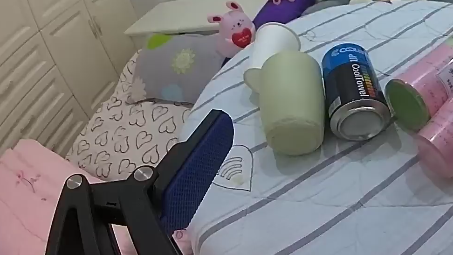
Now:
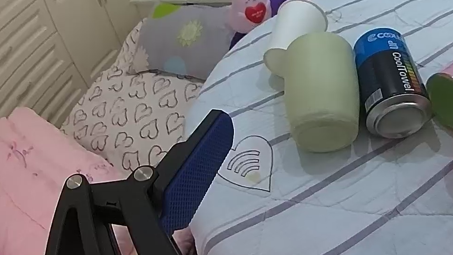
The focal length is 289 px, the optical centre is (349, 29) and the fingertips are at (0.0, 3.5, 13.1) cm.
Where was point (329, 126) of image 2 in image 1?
[296, 131]
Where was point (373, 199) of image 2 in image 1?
[339, 194]
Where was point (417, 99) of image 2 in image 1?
[373, 103]
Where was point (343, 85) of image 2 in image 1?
[309, 95]
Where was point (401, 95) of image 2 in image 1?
[358, 101]
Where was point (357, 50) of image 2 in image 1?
[324, 65]
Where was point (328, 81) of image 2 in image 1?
[295, 92]
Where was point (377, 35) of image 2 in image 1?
[340, 50]
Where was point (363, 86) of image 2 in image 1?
[328, 96]
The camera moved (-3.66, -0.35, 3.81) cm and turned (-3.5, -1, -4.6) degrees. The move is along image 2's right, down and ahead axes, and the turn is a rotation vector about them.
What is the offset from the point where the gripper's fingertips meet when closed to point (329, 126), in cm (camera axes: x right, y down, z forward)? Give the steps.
Same point in image 1: (296, 131)
Lens distortion: too large to triangulate
Depth ~ 23.0 cm
Right of the camera ~ -1.7 cm
Down from the camera ~ 8.1 cm
Offset = (right, down, depth) - fingertips = (-1.7, 8.1, 23.0) - (0.0, 3.5, 13.1) = (-1.7, 4.6, 9.9) cm
Would closing now pinch that exact spot? no
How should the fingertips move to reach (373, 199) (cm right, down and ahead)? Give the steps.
Same point in image 1: (339, 194)
Lens distortion: too large to triangulate
Depth ~ 20.8 cm
Right of the camera ~ 2.0 cm
Down from the camera ~ 14.1 cm
Offset = (right, down, depth) - fingertips = (2.0, 14.1, 20.8) - (0.0, 3.5, 13.1) = (2.0, 10.6, 7.7) cm
Would closing now pinch that exact spot? no
